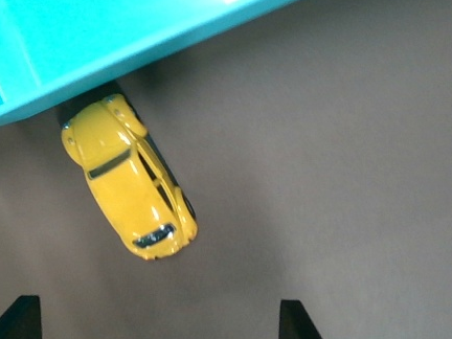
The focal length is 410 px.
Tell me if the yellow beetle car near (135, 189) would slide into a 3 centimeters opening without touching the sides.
No.

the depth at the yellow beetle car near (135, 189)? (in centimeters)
23.3 centimeters.

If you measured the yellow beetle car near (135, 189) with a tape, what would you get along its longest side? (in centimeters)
10.3 centimeters.

